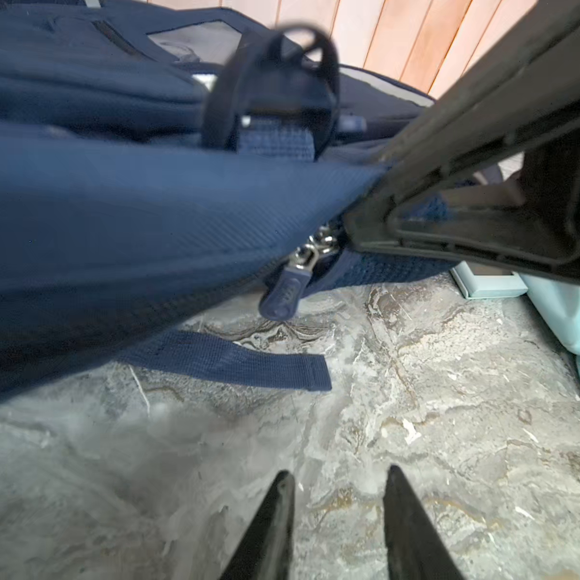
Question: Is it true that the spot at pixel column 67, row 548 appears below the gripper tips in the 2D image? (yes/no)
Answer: Yes.

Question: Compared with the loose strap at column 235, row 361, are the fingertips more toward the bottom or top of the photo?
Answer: Bottom.

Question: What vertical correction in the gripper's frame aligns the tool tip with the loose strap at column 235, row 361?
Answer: 2.5 centimeters down.

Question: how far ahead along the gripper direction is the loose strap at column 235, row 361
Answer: Approximately 8.9 centimeters.

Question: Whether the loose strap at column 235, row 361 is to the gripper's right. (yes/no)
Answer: No.

